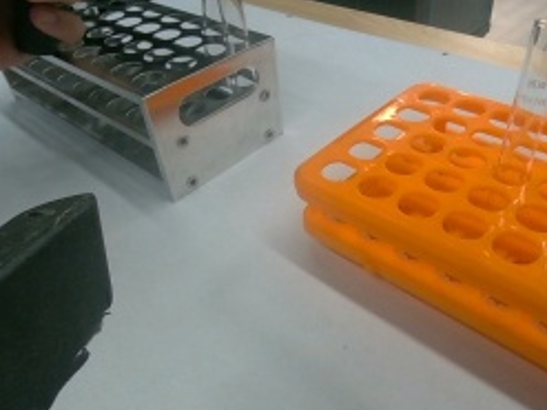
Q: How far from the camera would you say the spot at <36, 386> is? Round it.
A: 7 centimetres
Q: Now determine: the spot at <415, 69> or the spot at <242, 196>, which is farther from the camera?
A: the spot at <415, 69>
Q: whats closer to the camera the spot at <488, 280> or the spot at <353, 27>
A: the spot at <488, 280>
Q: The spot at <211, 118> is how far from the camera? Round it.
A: 30 centimetres
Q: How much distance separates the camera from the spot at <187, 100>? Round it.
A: 30 centimetres
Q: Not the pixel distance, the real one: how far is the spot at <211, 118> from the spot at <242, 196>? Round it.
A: 5 centimetres
